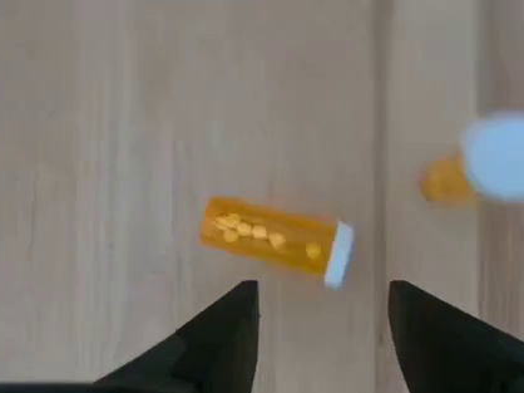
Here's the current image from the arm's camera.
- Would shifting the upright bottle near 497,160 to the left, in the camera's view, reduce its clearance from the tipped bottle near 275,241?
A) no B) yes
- B) yes
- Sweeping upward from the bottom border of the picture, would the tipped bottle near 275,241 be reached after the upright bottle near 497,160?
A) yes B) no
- B) no
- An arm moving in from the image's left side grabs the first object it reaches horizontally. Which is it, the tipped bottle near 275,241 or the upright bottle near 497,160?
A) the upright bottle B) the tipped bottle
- B) the tipped bottle
